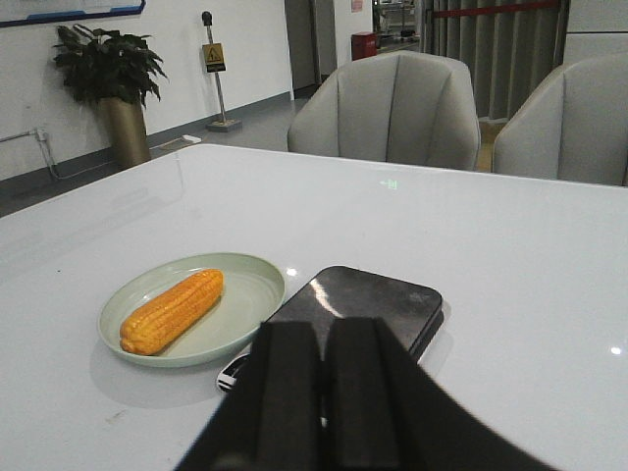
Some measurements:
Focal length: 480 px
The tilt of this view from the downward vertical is 64°.
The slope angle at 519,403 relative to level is 0°.
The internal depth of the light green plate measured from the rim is 0.023 metres.
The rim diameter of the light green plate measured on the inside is 0.194 metres.
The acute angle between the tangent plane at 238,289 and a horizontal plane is 3°.
